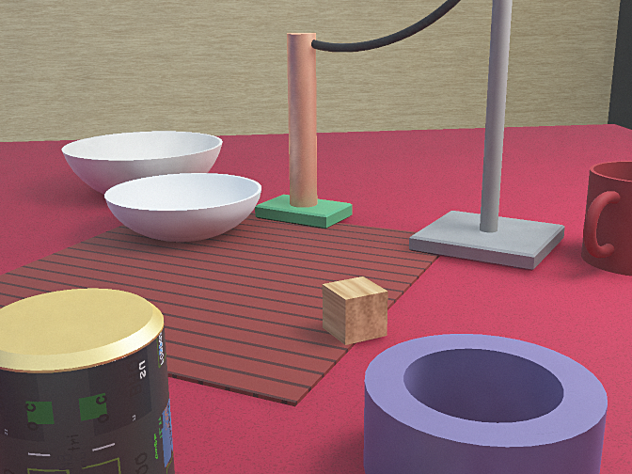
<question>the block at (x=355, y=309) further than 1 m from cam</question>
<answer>no</answer>
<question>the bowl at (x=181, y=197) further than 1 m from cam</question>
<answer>no</answer>
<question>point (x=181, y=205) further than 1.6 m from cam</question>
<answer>no</answer>
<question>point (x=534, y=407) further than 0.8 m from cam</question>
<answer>no</answer>
